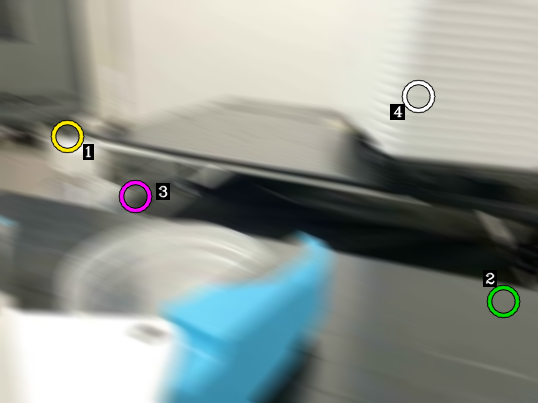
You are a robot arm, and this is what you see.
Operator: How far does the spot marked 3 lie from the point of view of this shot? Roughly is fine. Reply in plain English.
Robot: 0.70 m from the camera.
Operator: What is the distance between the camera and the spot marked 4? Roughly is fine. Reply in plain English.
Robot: I'd say 0.29 m.
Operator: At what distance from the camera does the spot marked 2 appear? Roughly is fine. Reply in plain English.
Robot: About 0.21 m from the camera.
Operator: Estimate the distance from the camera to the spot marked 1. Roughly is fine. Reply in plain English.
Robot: It's about 0.49 m away.
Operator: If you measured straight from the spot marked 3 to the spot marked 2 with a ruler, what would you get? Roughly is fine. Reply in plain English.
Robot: The distance is about 0.63 m.
